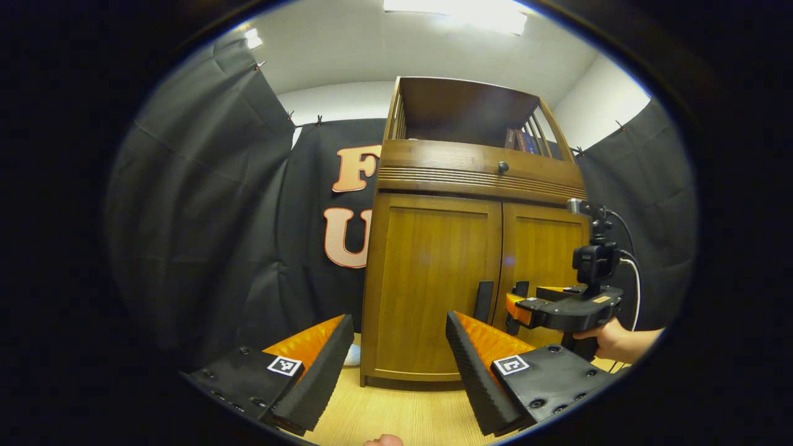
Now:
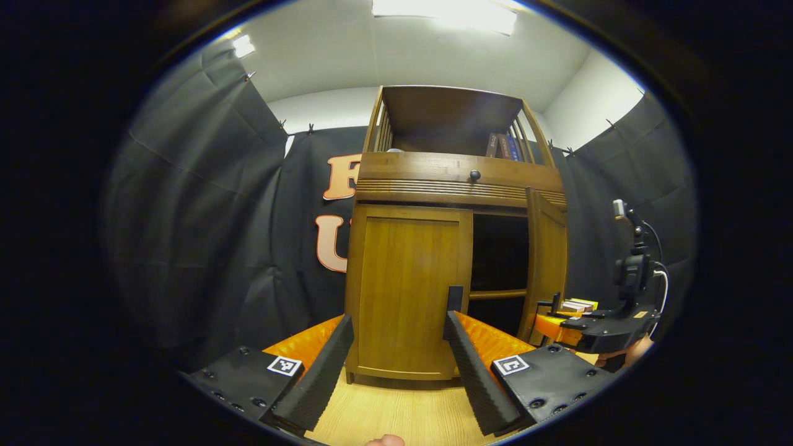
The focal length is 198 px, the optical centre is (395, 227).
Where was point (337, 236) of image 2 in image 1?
[347, 230]
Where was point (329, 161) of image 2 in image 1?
[339, 152]
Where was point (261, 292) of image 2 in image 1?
[265, 288]
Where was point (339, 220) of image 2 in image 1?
[349, 213]
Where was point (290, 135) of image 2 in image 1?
[297, 126]
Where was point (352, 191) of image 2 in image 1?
[363, 183]
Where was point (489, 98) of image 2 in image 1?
[506, 93]
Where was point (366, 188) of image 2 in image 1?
[389, 176]
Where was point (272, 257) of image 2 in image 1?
[277, 251]
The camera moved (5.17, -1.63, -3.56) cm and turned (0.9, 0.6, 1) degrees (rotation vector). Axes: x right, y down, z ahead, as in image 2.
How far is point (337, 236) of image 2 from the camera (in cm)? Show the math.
In image 1: (347, 230)
Lens distortion: small
Corrected for the turn = (347, 230) rotated by (-0.9, -0.6, -1) degrees = (345, 234)
Parallax in x = 345 - 337 = 8 px, too small to triangulate
Depth by eye ~ 97.6 cm
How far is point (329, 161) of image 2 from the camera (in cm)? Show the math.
In image 1: (339, 152)
Lens distortion: too large to triangulate
Depth by eye ~ 109.3 cm
